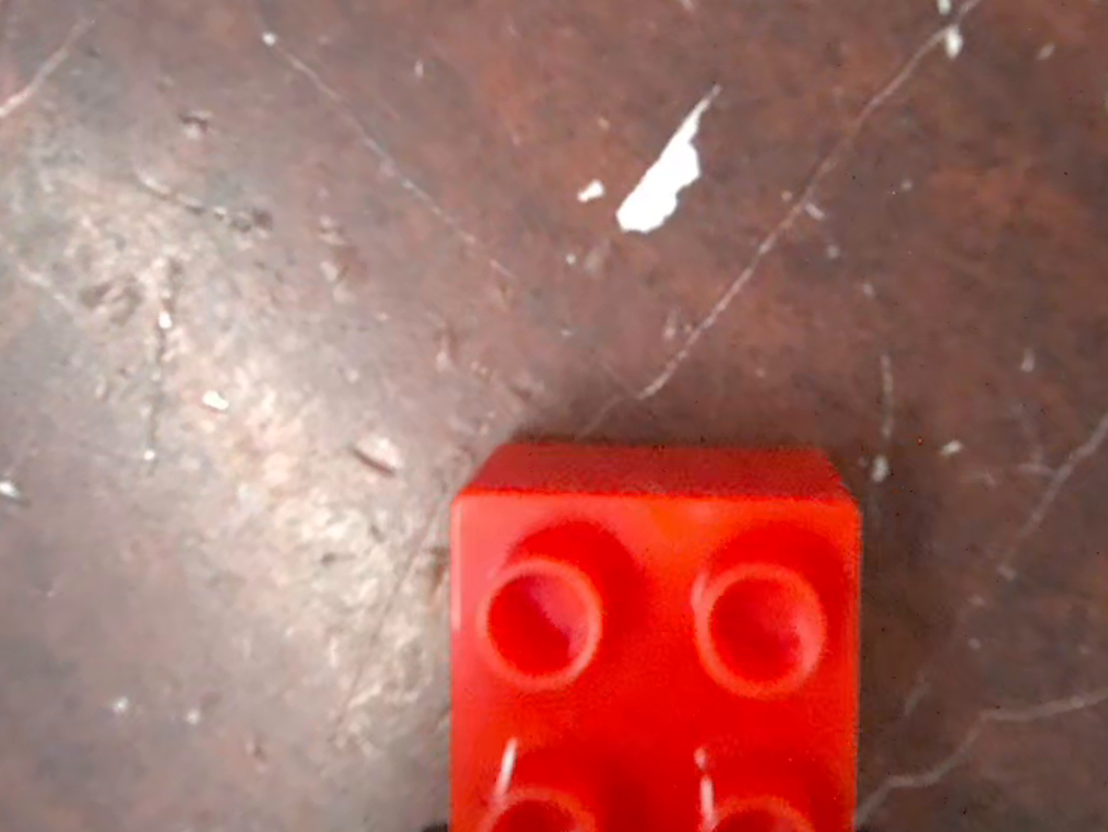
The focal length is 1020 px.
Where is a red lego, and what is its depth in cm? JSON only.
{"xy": [656, 579], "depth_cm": 7.8}
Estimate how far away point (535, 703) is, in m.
0.079
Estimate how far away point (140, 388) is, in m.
0.102
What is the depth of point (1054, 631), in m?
0.097
